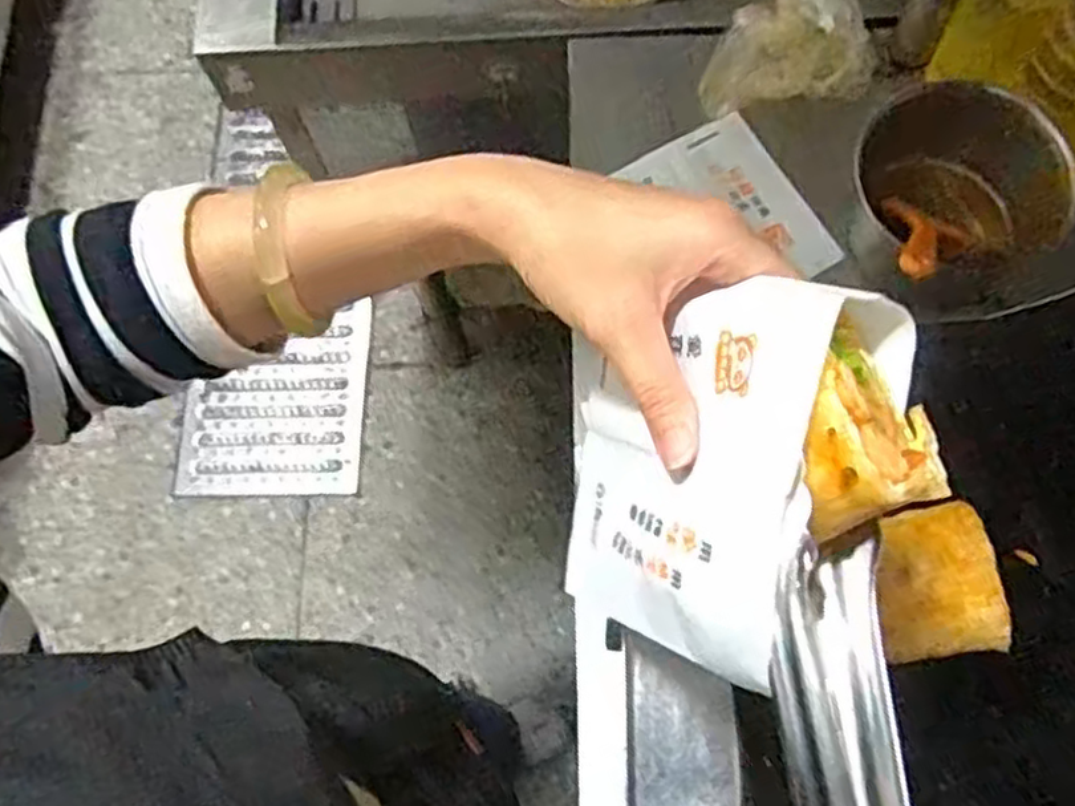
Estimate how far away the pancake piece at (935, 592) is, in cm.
46.6
